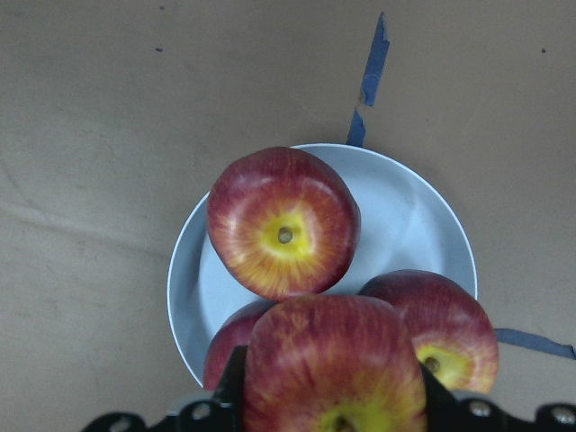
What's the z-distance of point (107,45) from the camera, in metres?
0.246m.
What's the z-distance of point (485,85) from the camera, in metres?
0.244m.
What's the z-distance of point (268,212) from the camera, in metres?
0.186m.
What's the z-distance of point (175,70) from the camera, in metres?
0.247m.
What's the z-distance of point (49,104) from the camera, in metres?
0.252m.
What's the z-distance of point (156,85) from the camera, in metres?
0.248m.
